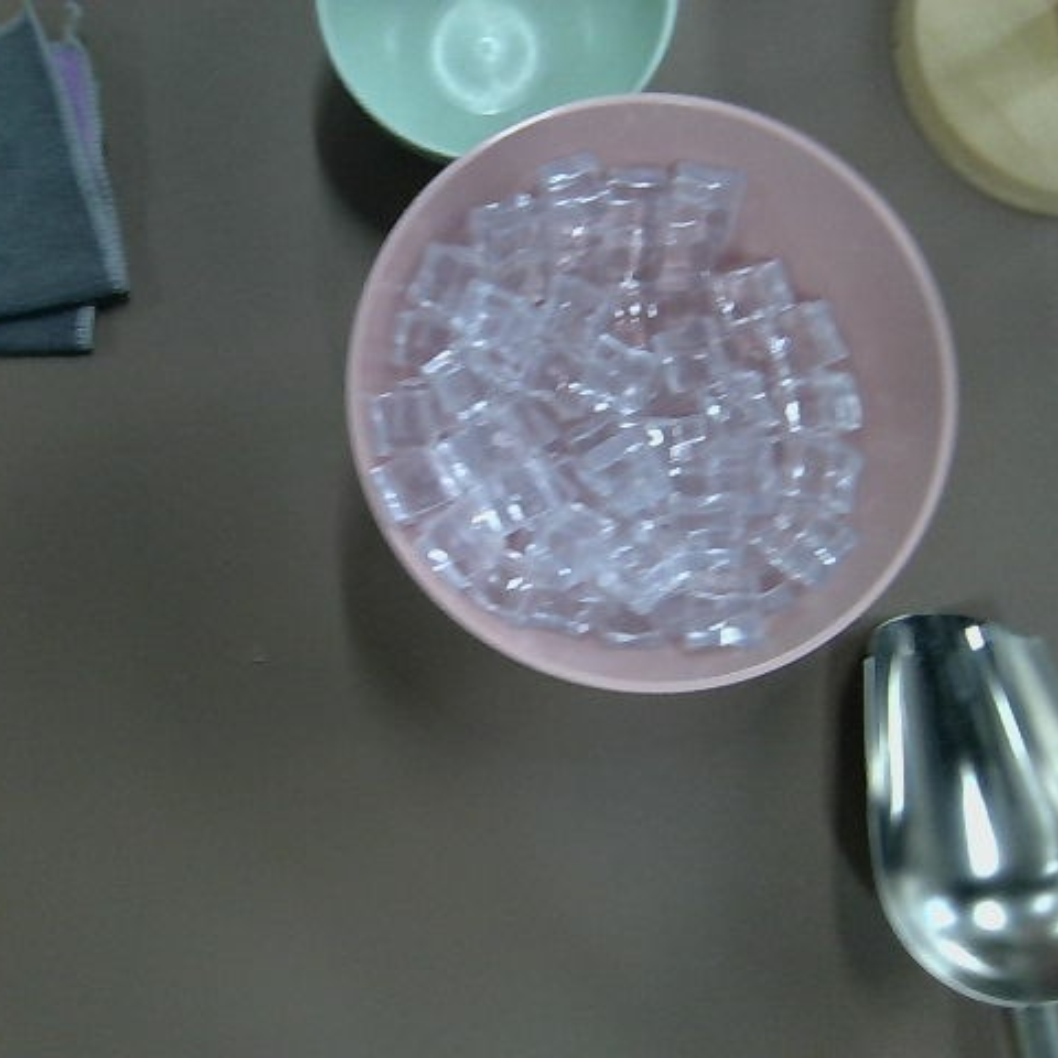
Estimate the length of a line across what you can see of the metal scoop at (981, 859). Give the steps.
Physical span ≈ 14.3 cm
Edge pixels: (981, 622), (981, 999)
Span in pixels = 999 - 622 = 377 px
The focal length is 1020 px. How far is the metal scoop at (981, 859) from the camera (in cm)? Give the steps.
Depth = focal length · physical span / span in pixels = 1020 · 14.3 / 377 = 38.7 cm
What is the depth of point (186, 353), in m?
0.43
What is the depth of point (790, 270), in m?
0.38
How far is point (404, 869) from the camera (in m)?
0.43
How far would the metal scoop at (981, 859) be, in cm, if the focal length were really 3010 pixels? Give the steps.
Depth = focal length · physical span / span in pixels = 3010 · 14.3 / 377 = 114.2 cm
